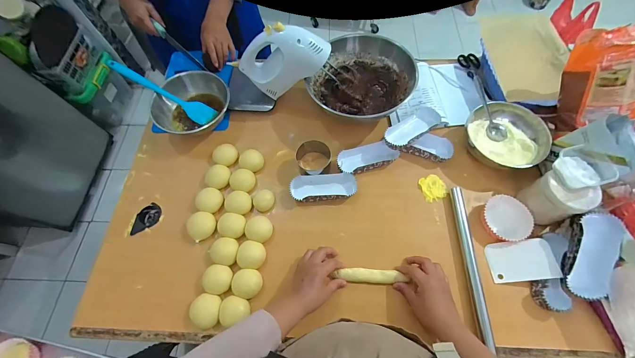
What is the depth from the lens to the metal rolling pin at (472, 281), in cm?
53.4
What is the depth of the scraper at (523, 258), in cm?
53.4
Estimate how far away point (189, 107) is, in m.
0.670
